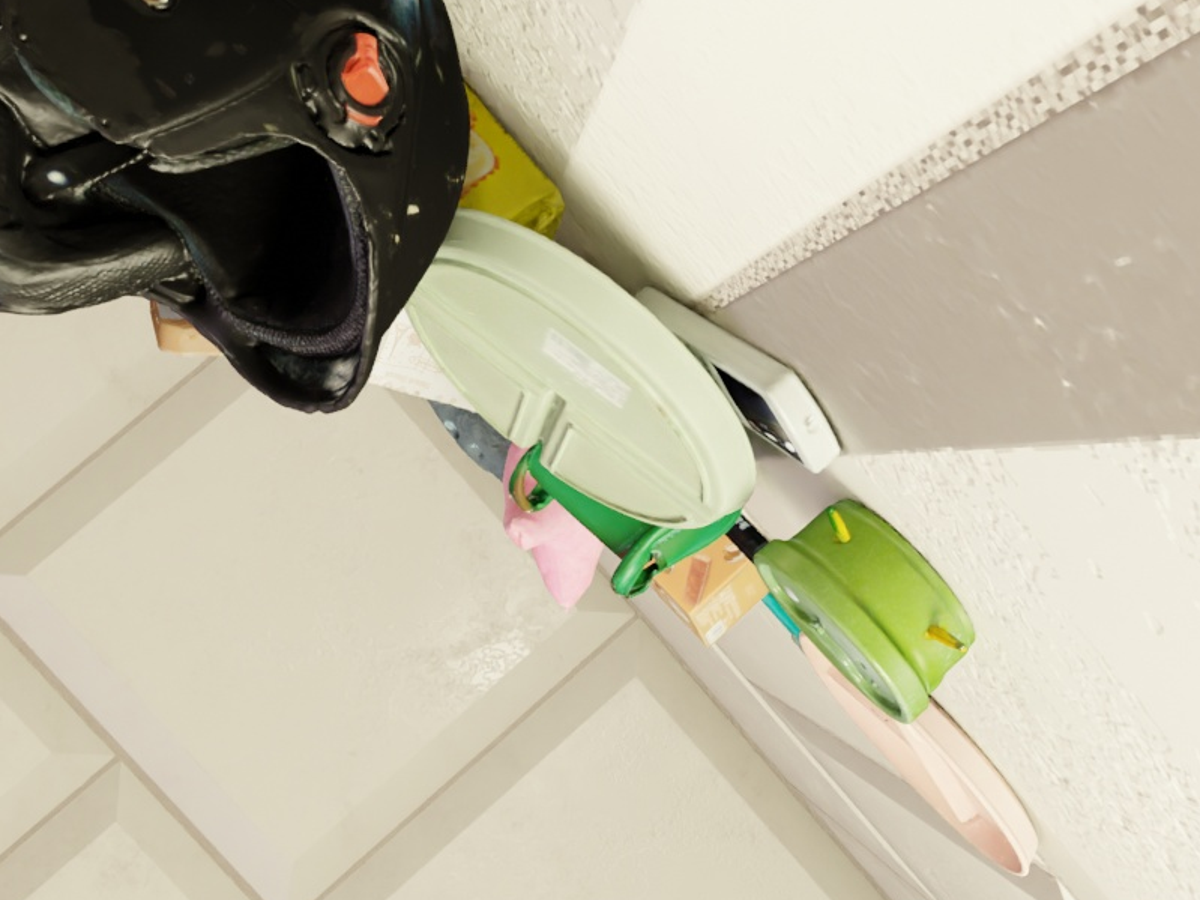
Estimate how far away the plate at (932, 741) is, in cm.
99.9
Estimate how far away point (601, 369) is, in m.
0.720
